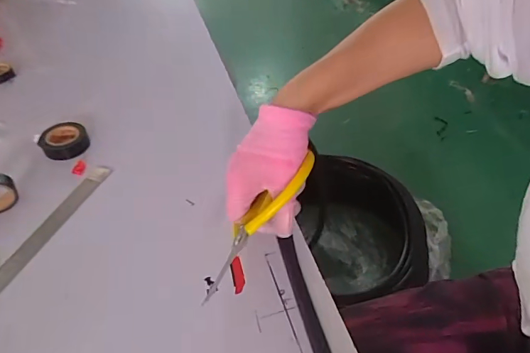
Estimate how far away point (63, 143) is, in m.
0.48
